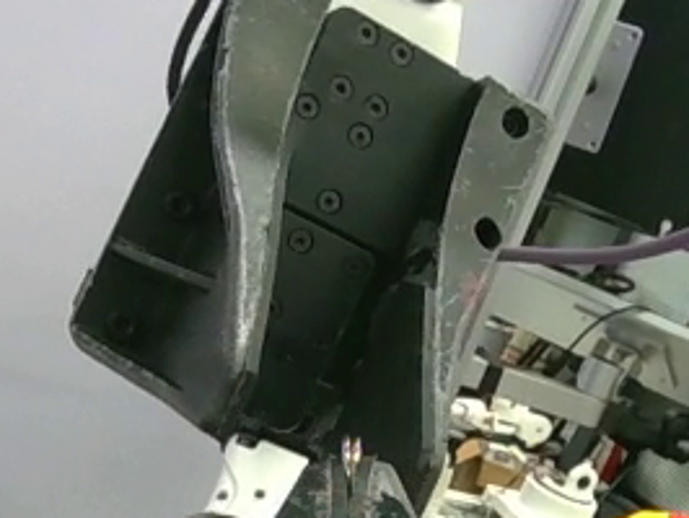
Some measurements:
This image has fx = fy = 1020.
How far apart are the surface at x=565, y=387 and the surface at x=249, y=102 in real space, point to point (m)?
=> About 0.807 metres, straight-line.
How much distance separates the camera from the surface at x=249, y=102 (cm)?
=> That's 22.0 centimetres.
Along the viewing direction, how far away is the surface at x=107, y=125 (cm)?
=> Looks like 69.3 centimetres.
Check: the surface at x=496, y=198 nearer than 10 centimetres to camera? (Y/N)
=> N
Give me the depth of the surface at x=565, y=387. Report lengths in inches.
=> I'd say 38.4 inches.
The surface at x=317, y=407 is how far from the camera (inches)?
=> It's 9.6 inches away.
